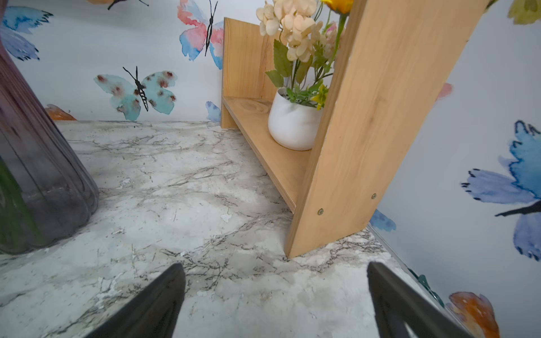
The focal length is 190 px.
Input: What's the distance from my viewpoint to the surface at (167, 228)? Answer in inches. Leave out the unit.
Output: 9.5
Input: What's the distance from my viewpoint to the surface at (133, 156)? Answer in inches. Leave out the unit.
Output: 13.3
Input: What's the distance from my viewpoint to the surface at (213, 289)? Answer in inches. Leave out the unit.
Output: 7.7
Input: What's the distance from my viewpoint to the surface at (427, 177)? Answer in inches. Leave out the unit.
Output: 11.2
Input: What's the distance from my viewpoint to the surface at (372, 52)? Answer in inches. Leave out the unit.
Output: 5.6
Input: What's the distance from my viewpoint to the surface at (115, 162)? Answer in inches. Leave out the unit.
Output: 12.5
